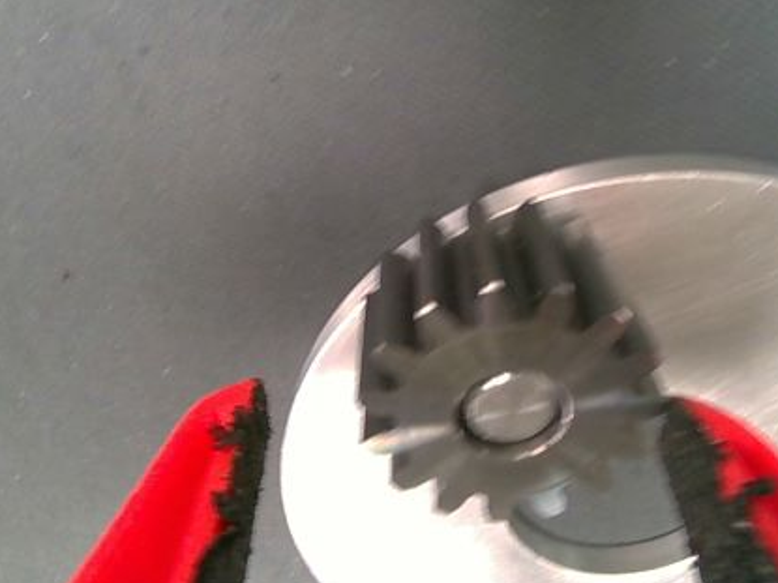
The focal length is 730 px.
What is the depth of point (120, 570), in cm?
6.5
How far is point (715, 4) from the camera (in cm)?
10.6
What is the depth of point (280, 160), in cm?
11.8
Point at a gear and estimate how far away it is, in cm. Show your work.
Position in the image: (507, 366)
Endpoints: (364, 406), (630, 310)
Span in pixels = √((630 - 364)² + (406 - 310)²) = 283 px
True span ≈ 3.7 cm
Distance from the camera = focal length · true span / span in pixels = 730 · 3.7 / 283 = 9.5 cm
